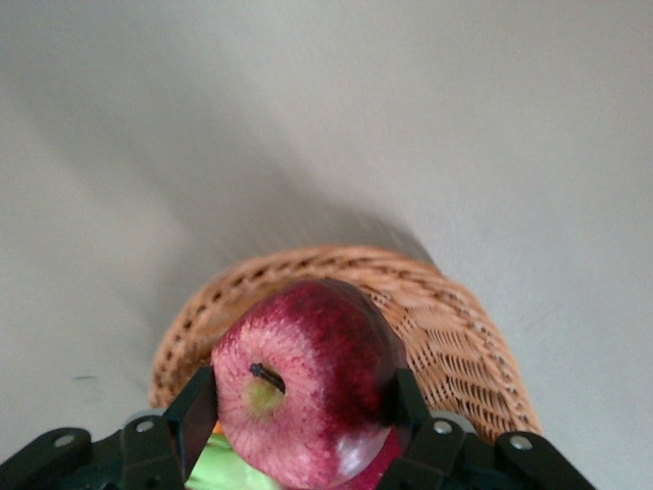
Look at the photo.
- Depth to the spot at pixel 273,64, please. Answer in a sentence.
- The spot at pixel 273,64 appears at a camera distance of 26.3 centimetres.
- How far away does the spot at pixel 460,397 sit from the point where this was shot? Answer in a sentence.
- Measured from the camera, the spot at pixel 460,397 is 30.0 centimetres away.
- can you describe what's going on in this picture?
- a black two-fingered gripper is holding a red apple with its stem facing the camera. behind and below it is a woven wicker basket with some bright green and reddish things partly visible inside. it all sits against a plain light grey surface.
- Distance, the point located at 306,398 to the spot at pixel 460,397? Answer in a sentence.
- Measured point to point, the point located at 306,398 and the spot at pixel 460,397 are 21.6 centimetres apart.
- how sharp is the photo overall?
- a bit soft and grainy
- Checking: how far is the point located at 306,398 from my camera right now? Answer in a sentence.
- In this image, the depth of the point located at 306,398 is roughly 12.5 centimetres.
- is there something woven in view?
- yes, a wicker basket
